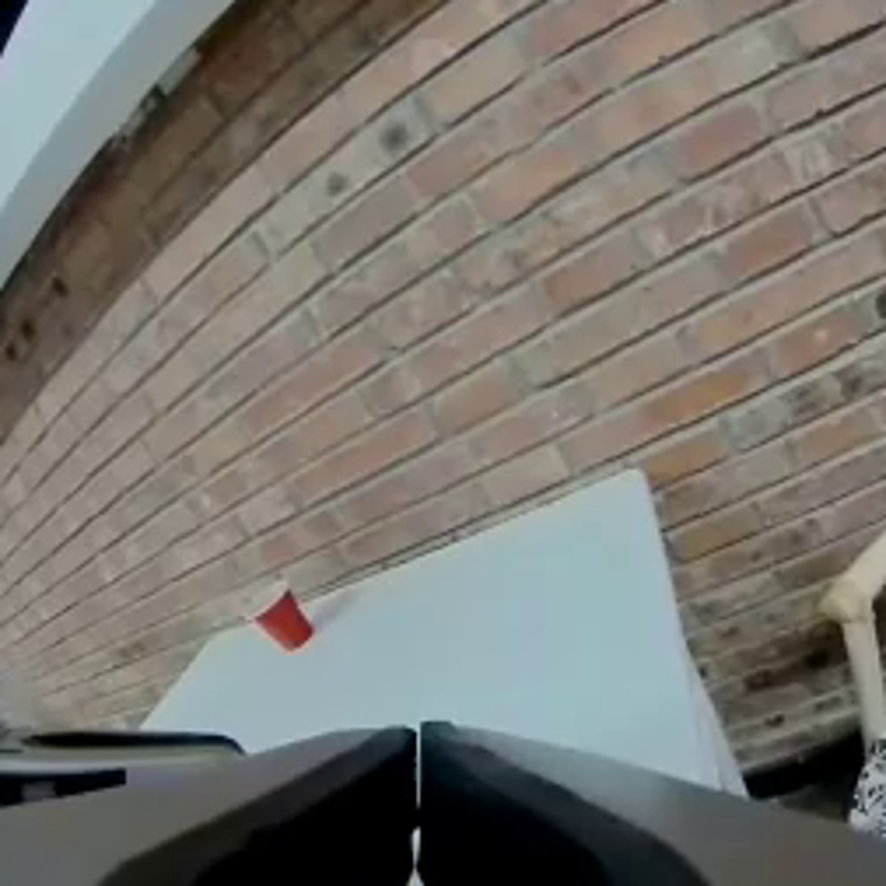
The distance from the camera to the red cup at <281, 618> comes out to 0.702 meters.
